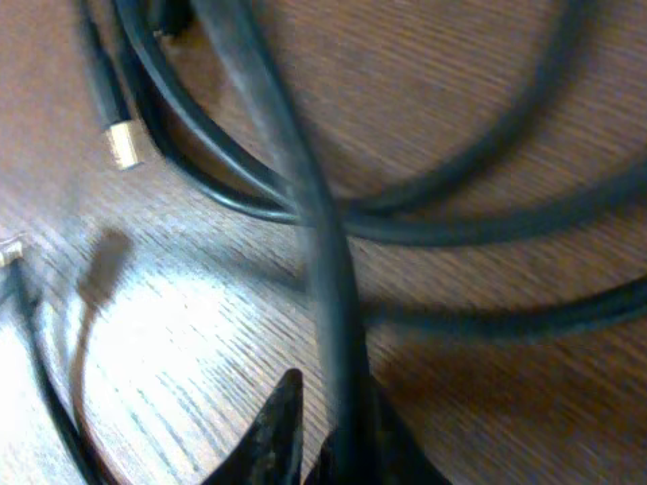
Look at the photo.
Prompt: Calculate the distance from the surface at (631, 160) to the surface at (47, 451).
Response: 218 mm

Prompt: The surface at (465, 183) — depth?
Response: 88 mm

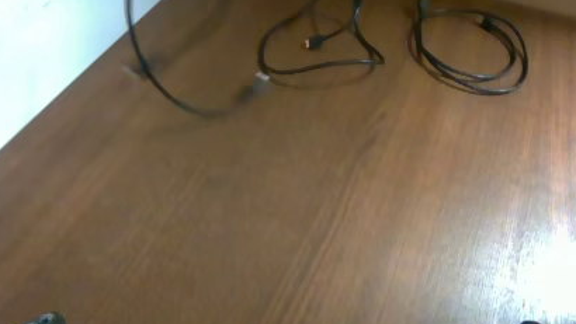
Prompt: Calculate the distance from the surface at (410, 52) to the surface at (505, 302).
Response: 407 mm

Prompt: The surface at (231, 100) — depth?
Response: 632 mm

